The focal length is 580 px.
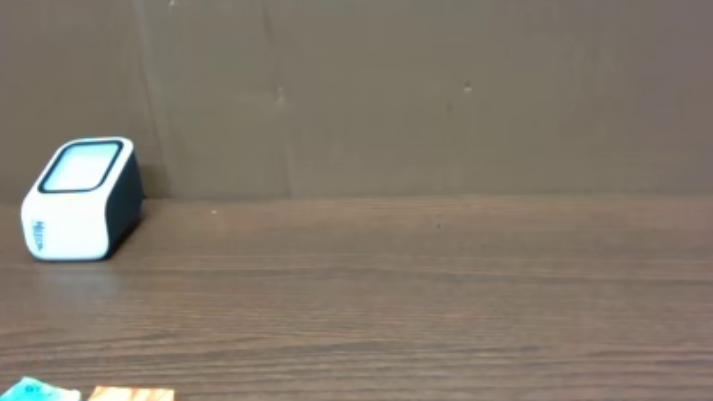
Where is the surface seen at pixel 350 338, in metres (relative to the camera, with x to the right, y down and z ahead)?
(-0.005, 0.099, 0.412)

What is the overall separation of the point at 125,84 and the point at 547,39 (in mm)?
443

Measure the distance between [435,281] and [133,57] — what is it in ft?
1.328

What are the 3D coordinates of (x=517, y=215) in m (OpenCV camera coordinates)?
(0.154, 0.015, 0.572)

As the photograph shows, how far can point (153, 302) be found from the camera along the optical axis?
469 millimetres

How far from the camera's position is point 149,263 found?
531 millimetres

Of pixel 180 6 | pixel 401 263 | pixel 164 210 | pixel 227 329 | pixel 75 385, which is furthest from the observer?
pixel 164 210

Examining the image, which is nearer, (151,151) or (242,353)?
(242,353)

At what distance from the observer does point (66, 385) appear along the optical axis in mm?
378

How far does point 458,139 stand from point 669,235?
211mm

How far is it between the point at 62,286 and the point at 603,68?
1.782 ft

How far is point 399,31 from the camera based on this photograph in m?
0.572

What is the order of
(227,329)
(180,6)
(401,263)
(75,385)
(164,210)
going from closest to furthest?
(75,385), (227,329), (401,263), (180,6), (164,210)

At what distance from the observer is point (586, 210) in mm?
575

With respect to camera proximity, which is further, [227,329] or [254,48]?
[254,48]

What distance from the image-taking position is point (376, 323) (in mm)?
426

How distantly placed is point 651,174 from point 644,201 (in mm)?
35

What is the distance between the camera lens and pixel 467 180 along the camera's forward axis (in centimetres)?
62.4

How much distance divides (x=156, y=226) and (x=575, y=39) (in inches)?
18.00

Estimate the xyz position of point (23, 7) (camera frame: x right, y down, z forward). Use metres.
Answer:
(-0.366, -0.212, 0.609)

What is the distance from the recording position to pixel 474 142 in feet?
1.993

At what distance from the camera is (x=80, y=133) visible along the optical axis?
662 mm

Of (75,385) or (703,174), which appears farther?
(703,174)
